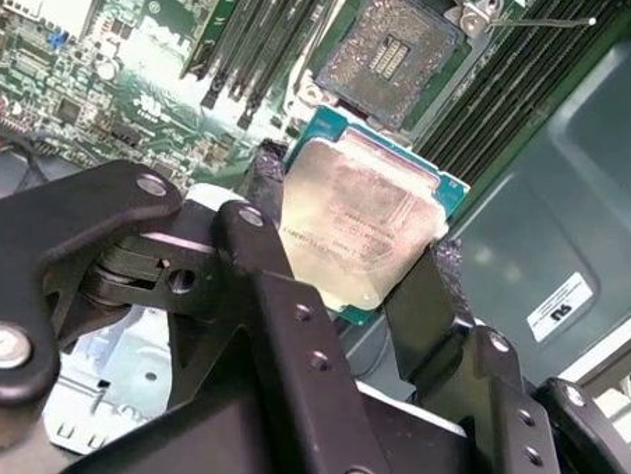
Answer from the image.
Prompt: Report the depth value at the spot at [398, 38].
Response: 27.7 centimetres.

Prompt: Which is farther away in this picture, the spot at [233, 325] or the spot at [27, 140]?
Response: The spot at [27, 140].

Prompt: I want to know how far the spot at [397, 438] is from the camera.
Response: 8.2 centimetres.

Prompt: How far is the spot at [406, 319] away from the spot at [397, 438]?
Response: 6.4 centimetres.

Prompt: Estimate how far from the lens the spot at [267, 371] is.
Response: 7.5 centimetres.

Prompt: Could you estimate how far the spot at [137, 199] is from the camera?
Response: 9.7 centimetres.

